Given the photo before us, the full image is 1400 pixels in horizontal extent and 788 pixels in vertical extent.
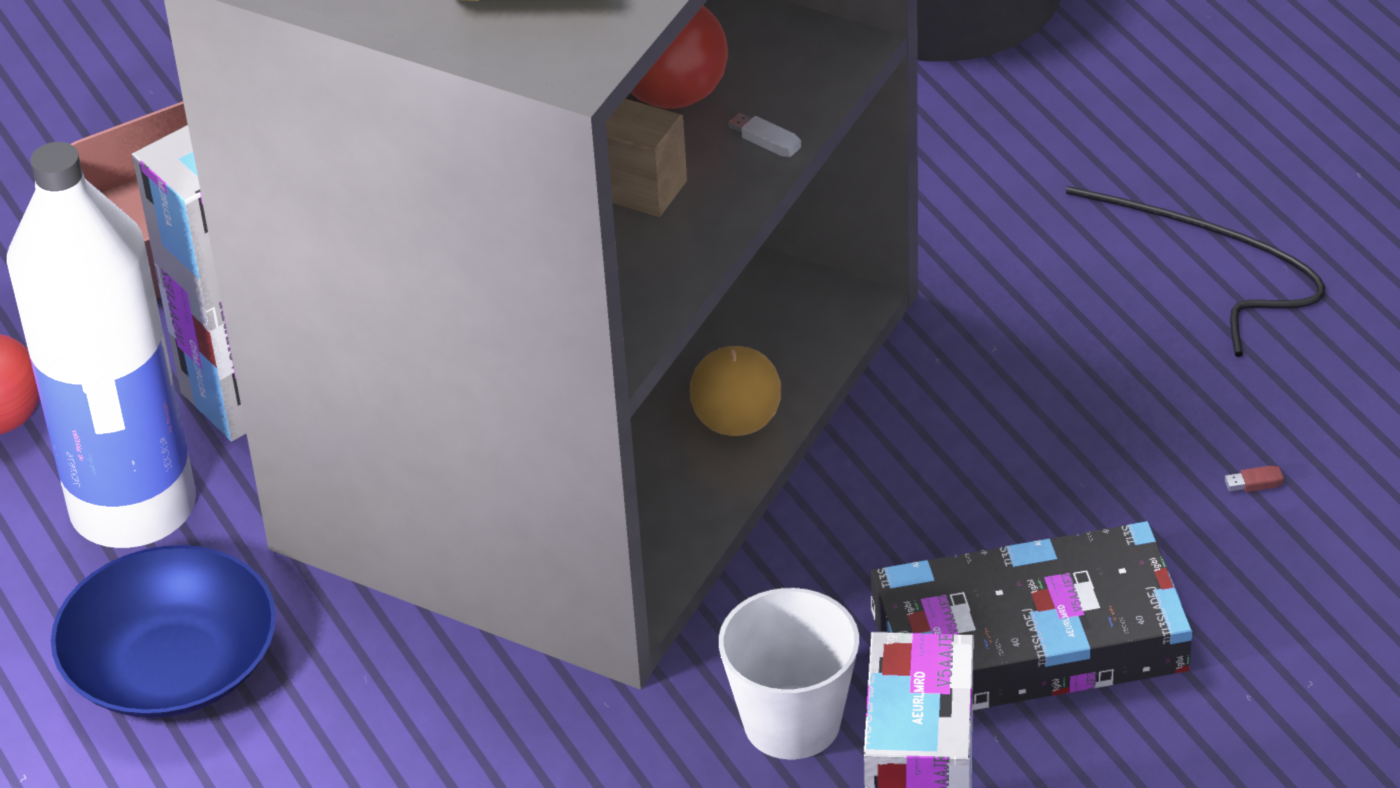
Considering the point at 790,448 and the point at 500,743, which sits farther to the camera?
the point at 790,448

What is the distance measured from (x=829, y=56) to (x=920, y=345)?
0.840ft

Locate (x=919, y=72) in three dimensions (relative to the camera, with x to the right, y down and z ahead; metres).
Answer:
(0.169, -0.248, 2.740)

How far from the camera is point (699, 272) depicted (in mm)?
2218

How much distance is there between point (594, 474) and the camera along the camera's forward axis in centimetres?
217.6

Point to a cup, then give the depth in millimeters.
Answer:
(790, 668), 2286 millimeters

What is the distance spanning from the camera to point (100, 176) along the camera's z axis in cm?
266.8

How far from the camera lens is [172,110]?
266.4cm

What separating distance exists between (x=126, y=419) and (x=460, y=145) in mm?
416

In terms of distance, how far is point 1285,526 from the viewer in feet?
7.807

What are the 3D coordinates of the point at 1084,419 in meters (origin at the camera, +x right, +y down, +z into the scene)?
(0.267, 0.018, 2.461)

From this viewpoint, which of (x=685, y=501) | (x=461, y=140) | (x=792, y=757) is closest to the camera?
(x=461, y=140)

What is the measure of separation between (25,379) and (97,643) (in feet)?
0.749

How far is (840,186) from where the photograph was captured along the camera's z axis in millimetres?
2502

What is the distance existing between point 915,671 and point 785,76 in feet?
1.522

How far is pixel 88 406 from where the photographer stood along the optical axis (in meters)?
2.321

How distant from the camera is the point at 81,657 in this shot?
7.621 feet

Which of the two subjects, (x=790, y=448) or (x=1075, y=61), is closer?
(x=790, y=448)
